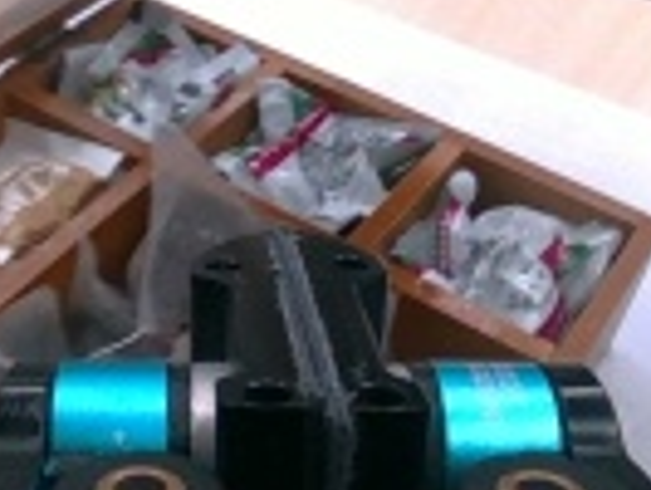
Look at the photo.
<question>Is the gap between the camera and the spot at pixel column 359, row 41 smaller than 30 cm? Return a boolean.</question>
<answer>false</answer>
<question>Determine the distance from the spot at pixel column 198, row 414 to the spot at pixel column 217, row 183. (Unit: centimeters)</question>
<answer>20.3</answer>
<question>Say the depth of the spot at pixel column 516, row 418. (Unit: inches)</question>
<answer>3.6</answer>
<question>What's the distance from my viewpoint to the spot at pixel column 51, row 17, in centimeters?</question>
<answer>33.4</answer>
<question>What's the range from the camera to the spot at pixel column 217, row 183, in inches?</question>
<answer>11.4</answer>
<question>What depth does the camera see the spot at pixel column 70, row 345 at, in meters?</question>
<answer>0.269</answer>
